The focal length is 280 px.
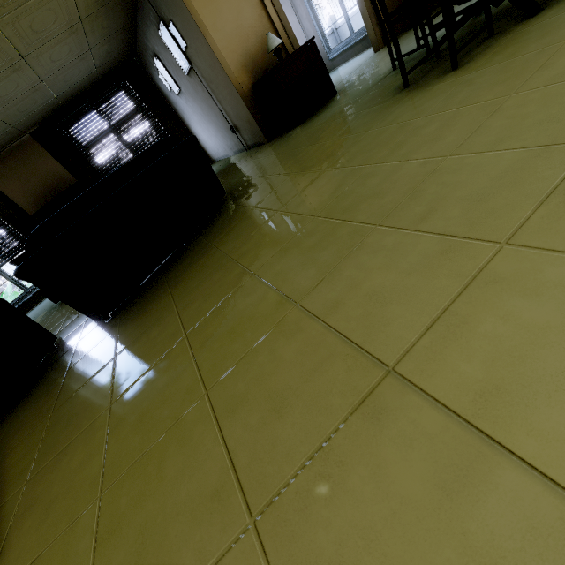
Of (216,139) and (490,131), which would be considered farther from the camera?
(216,139)

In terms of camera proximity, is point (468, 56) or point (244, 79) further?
point (244, 79)

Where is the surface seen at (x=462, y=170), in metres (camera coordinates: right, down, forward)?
(0.75, -0.47, 1.19)

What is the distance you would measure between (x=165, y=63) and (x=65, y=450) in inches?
272

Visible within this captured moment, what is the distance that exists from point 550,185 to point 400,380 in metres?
0.78

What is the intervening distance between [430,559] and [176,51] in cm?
668

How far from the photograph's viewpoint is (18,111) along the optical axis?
17.1 ft

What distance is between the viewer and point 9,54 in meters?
3.78

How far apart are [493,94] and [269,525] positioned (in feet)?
6.97

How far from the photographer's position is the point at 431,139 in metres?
1.55

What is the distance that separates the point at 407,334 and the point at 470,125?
1267 millimetres

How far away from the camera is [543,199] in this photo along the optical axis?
853mm

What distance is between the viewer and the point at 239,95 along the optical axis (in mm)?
4430

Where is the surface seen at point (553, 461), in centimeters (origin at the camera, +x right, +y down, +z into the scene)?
(45, 30, 47)

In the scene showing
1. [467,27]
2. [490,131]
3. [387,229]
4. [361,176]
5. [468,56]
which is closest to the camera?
[387,229]

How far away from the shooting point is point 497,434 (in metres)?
0.53

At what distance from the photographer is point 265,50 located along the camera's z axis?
14.4 feet

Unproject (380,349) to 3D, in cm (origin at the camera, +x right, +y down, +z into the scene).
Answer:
(28, 19, 80)

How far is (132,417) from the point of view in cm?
125

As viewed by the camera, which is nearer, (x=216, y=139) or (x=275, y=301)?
(x=275, y=301)

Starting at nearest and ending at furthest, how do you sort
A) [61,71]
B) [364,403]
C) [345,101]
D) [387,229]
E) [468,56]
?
1. [364,403]
2. [387,229]
3. [468,56]
4. [345,101]
5. [61,71]

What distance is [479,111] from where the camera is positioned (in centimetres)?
146

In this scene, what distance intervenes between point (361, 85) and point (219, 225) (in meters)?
2.90
